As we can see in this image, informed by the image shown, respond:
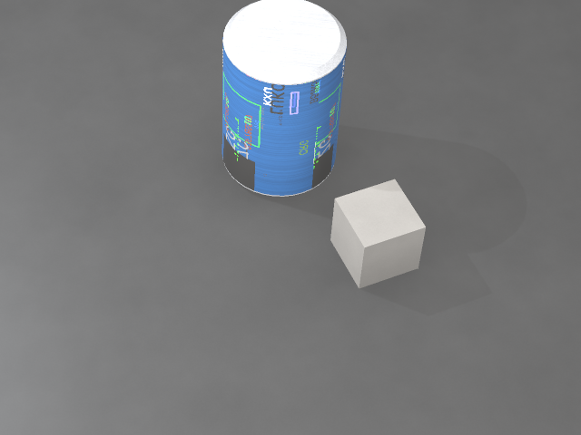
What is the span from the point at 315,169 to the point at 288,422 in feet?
0.57

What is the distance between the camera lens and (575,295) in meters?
0.86

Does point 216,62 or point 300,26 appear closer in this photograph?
point 300,26

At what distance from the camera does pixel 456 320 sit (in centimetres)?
84.8

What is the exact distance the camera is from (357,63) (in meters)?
0.98

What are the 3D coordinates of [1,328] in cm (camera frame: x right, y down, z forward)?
(-17.0, 6.5, 83.1)

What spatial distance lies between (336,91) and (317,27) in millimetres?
40

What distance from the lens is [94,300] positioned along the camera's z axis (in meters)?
0.85

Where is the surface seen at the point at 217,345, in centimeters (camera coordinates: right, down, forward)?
(-4.3, 7.5, 83.0)

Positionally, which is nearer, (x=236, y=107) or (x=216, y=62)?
(x=236, y=107)

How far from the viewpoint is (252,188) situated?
0.90 meters

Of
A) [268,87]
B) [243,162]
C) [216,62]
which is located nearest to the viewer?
[268,87]

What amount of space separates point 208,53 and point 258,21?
143mm

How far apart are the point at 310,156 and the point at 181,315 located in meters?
0.13

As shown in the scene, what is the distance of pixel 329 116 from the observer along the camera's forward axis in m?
0.86

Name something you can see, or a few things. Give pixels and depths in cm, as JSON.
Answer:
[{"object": "block", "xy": [377, 233], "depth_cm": 83.6}]

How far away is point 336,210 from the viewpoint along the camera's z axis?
856 millimetres

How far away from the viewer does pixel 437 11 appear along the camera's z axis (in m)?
1.02
